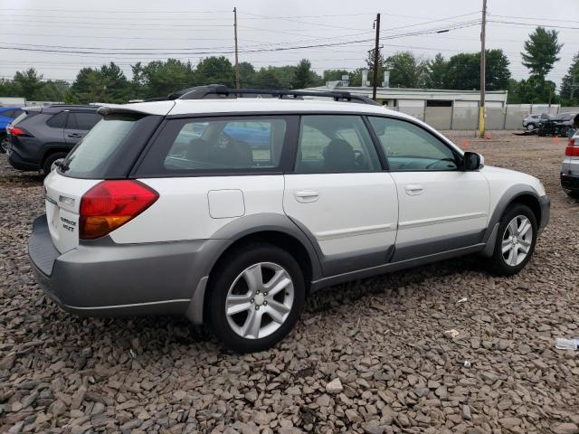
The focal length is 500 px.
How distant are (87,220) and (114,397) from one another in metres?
1.02

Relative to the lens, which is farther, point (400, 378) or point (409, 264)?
point (409, 264)

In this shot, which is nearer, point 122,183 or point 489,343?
point 122,183

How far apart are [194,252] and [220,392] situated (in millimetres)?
818

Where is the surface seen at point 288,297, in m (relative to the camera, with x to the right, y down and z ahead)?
(-0.01, 0.53, 3.32)

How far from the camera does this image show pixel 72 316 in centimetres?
379

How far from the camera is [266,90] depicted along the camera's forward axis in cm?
377

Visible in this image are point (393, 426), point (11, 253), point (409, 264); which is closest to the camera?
point (393, 426)

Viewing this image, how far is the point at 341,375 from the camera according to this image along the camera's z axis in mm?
3043

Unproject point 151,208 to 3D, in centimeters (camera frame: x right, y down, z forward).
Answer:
(-76, -5, 276)

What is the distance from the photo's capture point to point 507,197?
456 centimetres

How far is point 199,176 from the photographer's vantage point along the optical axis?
116 inches

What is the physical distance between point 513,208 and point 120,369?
3688 mm

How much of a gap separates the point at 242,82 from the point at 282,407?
77.7 meters

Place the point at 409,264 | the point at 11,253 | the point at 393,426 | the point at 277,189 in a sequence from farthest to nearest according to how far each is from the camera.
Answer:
1. the point at 11,253
2. the point at 409,264
3. the point at 277,189
4. the point at 393,426

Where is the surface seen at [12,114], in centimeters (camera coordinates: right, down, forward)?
(-946, -350, 1702)

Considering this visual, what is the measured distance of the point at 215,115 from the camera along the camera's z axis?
3.17 metres

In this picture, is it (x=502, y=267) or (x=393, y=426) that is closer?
(x=393, y=426)

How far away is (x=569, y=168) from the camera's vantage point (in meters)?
8.12

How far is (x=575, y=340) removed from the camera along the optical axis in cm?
349

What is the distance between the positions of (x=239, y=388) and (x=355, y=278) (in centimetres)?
124

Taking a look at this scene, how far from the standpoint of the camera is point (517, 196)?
470 cm

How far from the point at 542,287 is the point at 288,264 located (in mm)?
2637
